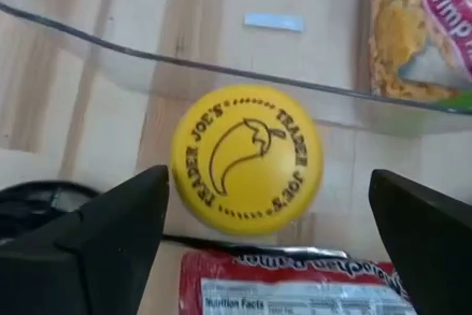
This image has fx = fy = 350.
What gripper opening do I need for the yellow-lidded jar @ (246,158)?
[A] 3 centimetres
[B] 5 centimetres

B

